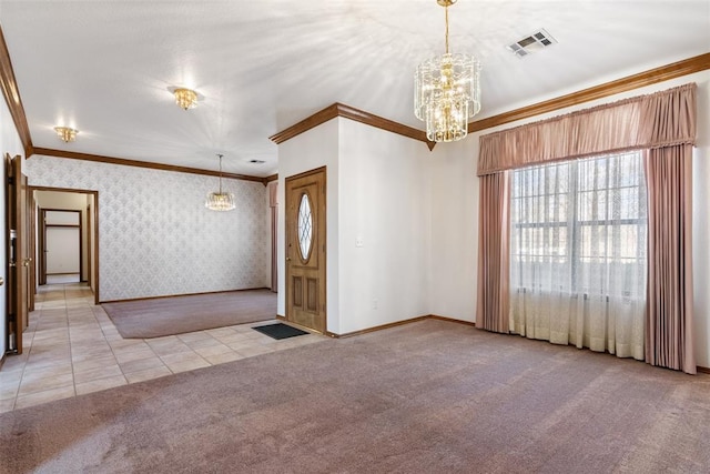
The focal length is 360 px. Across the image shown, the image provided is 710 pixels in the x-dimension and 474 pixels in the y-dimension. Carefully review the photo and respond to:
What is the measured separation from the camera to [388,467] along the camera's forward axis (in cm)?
191

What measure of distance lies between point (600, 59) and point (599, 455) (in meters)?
3.39

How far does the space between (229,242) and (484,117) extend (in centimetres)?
651

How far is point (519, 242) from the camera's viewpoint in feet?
14.7

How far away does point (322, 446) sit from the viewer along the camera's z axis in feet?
6.90

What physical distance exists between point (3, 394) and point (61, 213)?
13.0m

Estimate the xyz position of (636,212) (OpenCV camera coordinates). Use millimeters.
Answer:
(2835, -246, 3590)

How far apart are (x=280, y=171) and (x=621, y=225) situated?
14.7 ft

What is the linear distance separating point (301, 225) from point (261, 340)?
1.69 metres

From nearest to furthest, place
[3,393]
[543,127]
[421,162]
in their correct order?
1. [3,393]
2. [543,127]
3. [421,162]

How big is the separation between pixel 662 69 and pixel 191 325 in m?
6.34

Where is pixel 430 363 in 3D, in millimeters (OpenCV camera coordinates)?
(754, 1255, 3533)

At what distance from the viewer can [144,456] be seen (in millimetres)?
1999

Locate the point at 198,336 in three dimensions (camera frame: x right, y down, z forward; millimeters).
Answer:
(-2004, 1275, 4547)

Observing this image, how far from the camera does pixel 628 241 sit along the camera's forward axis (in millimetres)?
3635

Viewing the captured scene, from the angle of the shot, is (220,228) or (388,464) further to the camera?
(220,228)

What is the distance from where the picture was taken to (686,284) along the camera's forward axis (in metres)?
3.24

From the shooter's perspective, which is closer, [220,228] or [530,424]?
[530,424]

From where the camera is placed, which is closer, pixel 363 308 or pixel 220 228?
pixel 363 308

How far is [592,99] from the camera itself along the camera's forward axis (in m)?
3.94

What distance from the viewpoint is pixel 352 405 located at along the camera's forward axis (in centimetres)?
263

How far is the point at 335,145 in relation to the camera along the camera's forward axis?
4.55m

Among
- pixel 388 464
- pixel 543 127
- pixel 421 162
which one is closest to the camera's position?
pixel 388 464
